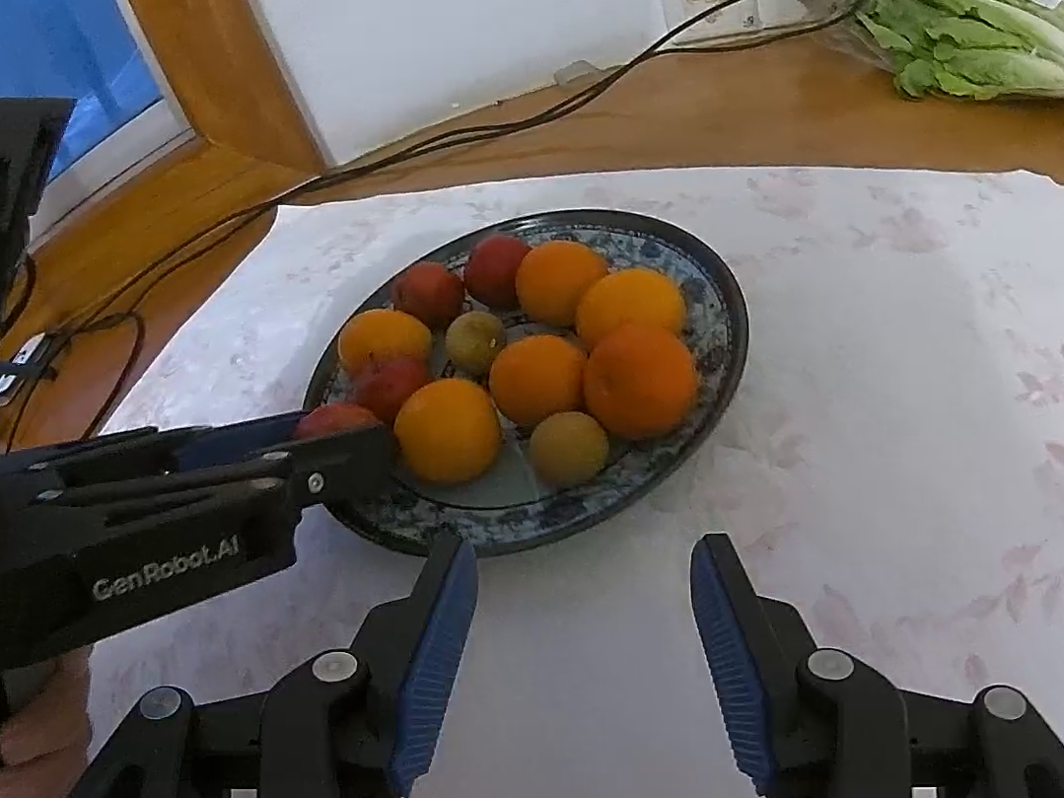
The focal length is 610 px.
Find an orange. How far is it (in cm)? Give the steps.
Position in the image: (448, 431)
Edges: (425, 387), (472, 480)
Span in pixels = √((472 - 425)² + (480 - 387)²) = 104 px
Real span ≈ 3.4 cm
Distance = focal length × real span / span in pixels = 610 × 3.4 / 104 = 19.9 cm
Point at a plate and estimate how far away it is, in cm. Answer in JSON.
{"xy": [724, 343], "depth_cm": 20.4}
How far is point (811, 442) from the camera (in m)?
0.187
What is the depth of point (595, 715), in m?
0.147
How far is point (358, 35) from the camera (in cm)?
42.2
